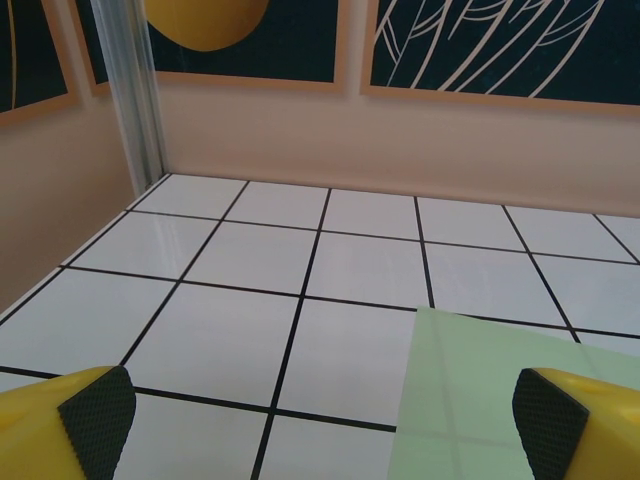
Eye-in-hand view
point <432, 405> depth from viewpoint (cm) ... 23
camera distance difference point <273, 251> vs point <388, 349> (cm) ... 9
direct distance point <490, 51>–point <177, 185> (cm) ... 38
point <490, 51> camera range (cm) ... 41
